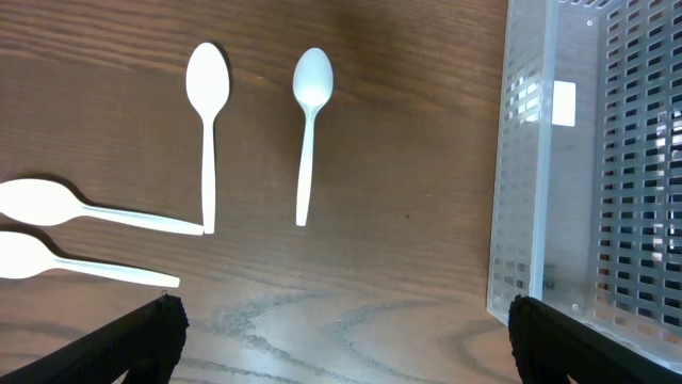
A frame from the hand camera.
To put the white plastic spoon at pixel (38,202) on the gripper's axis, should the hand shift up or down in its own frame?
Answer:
Down.
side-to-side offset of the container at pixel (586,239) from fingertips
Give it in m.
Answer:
Right by 0.242 meters.
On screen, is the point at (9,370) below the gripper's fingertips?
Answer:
Yes.
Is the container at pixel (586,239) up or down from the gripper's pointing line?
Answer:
Down.
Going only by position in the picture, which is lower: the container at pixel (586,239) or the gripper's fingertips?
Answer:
The gripper's fingertips.
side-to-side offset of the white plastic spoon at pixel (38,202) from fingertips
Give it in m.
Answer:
Left by 0.261 meters.
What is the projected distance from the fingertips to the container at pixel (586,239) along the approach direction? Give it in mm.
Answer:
Approx. 217 millimeters.
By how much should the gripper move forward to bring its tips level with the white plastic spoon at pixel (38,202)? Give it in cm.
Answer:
Approx. 18.8 centimeters.
